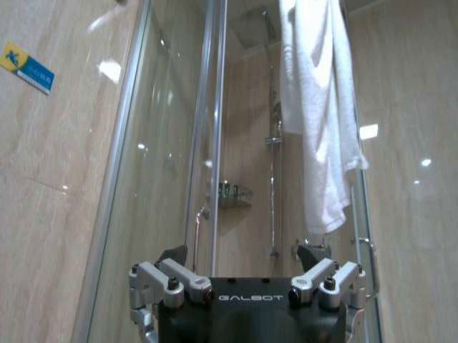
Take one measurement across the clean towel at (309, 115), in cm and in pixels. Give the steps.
Actual size ≈ 22.8 cm
Opposite edges: (284, 119), (354, 109)
Apparent size = sqrt((354 - 284)^2 + (119 - 109)^2) = 71 px
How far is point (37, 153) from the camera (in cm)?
69.7
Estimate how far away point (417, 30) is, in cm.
133.7
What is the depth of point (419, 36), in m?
1.323
